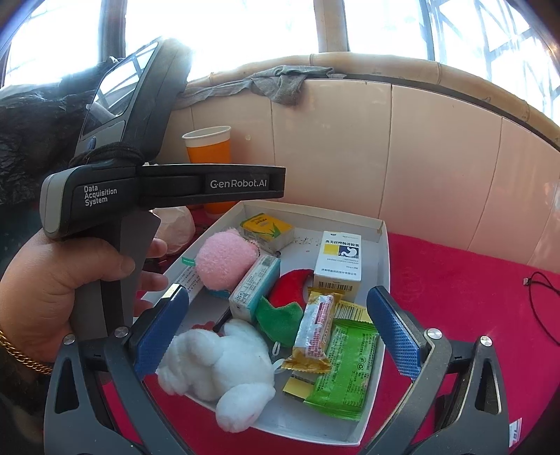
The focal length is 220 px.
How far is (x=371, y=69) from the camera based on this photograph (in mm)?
249

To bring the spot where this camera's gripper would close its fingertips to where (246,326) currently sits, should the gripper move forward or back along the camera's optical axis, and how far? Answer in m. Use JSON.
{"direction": "forward", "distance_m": 0.065}

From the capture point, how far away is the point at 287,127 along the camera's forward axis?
0.34 m

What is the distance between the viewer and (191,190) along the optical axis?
94mm

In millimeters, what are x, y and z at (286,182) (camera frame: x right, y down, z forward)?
(17, -87, 398)

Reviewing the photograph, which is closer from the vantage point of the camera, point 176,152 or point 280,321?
point 280,321

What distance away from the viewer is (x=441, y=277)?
0.25 metres

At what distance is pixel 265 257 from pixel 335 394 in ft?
0.53

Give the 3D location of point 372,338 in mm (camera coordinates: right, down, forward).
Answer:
(87, 101, 166)

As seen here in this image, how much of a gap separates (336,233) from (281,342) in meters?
0.15

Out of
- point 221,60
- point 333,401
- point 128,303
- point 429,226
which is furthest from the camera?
point 221,60

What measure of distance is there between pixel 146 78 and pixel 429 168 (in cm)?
35.7

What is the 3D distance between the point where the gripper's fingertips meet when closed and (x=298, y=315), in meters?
0.07

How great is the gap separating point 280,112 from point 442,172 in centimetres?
28.3

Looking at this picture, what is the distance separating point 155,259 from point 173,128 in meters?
0.34

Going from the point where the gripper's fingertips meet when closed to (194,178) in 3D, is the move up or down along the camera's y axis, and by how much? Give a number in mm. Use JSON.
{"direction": "up", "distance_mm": 60}

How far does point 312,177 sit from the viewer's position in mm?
368

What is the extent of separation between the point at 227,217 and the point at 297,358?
0.26 metres

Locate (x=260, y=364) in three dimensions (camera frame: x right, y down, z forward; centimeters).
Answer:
(-1.3, 10.6, 14.5)

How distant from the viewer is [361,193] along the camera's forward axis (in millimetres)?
343

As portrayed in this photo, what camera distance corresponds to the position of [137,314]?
0.11 m

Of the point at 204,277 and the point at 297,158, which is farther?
the point at 297,158

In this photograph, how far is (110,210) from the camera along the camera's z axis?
0.06 metres

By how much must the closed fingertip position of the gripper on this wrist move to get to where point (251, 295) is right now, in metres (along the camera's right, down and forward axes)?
(-0.025, 0.027, 0.069)

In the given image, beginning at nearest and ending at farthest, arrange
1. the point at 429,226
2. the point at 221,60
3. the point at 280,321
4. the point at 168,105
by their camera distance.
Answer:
1. the point at 168,105
2. the point at 280,321
3. the point at 429,226
4. the point at 221,60

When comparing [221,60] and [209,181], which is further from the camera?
[221,60]

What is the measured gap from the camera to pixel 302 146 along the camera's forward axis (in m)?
0.34
